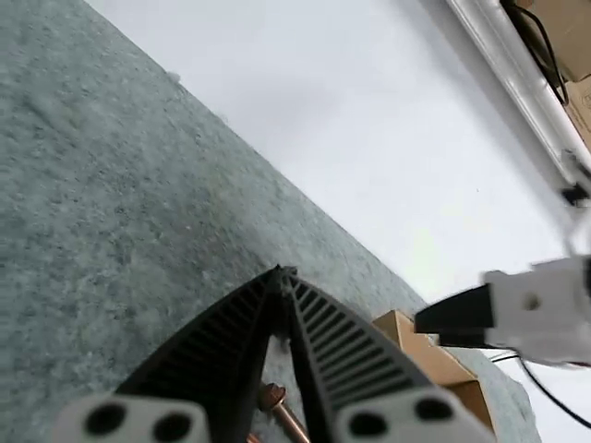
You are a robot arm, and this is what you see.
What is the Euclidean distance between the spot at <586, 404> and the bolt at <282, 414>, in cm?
I'd say 73.8 centimeters.
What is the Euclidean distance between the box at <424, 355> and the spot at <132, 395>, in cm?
I'd say 39.9 centimeters.
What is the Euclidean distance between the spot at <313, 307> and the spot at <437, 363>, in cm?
I'd say 36.9 centimeters.
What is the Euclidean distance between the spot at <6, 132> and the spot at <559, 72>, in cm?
I'd say 40.3 centimeters.
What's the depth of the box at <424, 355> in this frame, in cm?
Approximately 42.6 centimeters.
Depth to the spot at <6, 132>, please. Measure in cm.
The spot at <6, 132> sits about 23.6 centimeters away.
